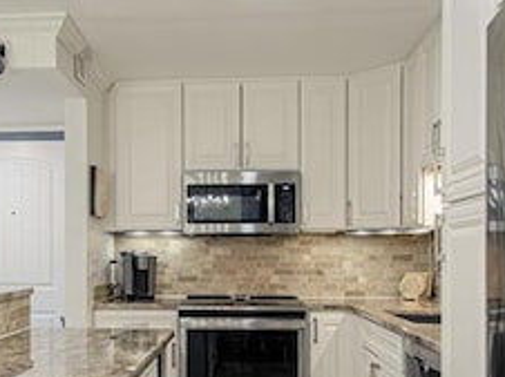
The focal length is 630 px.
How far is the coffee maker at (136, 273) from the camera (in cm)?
424.6
